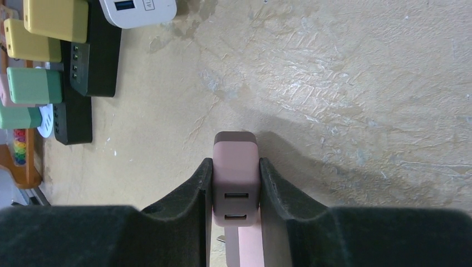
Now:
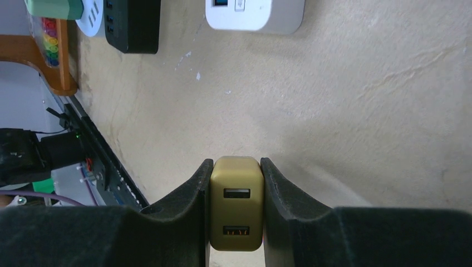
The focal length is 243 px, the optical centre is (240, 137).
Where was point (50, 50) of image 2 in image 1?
[19, 152]
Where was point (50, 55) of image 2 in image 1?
[18, 157]
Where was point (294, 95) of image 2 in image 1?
[159, 153]
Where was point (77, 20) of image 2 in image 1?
[38, 127]
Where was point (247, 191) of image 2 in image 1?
moved
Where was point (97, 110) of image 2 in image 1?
[56, 197]
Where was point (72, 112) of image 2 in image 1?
[36, 203]
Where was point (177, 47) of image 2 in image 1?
[102, 135]
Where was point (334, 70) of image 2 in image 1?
[171, 135]
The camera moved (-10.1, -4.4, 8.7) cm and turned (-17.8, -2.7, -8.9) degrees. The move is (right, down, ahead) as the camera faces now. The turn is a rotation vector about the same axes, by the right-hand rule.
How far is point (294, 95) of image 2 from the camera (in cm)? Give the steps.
In image 1: (159, 153)
Lens distortion: small
Without the rotation = (159, 153) rotated by (17.8, 2.7, 8.9) degrees = (173, 65)
Disparity in x = 173 - 294 = -121 px
Pixels from centre = 173 - 240 = -67 px
Depth = (focal length * move right - pixels from centre * move ahead) / disparity = (243 * (-10.1) - (-67) * 8.7) / (-121) = (-2454.3 - (-582.9)) / (-121) = -1871.4 / (-121) = 15.5 cm
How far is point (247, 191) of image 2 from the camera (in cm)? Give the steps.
In image 1: it moved, so can't triangulate
Depth: about 10.6 cm
